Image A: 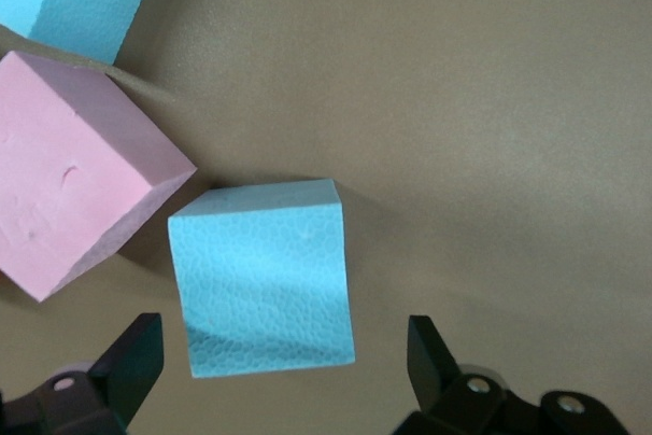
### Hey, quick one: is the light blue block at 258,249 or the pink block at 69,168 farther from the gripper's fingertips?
The pink block

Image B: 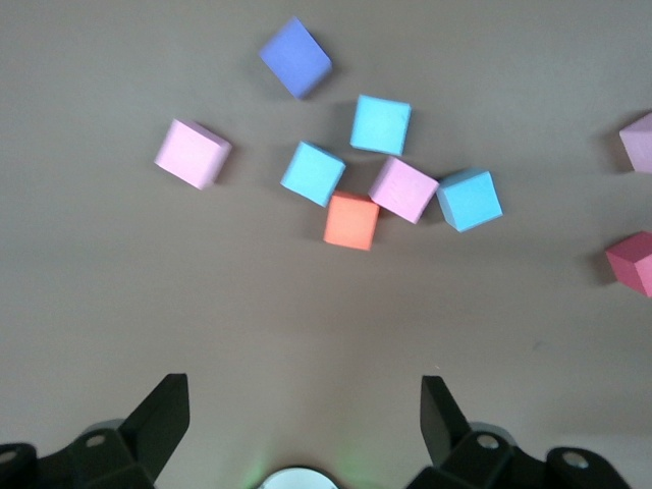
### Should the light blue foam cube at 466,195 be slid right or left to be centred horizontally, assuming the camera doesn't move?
Left

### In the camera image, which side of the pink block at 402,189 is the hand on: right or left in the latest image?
Left

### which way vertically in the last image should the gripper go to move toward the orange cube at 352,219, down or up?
Up

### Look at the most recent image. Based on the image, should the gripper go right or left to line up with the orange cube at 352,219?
Right

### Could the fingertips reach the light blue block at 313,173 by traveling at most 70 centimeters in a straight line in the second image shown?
Yes

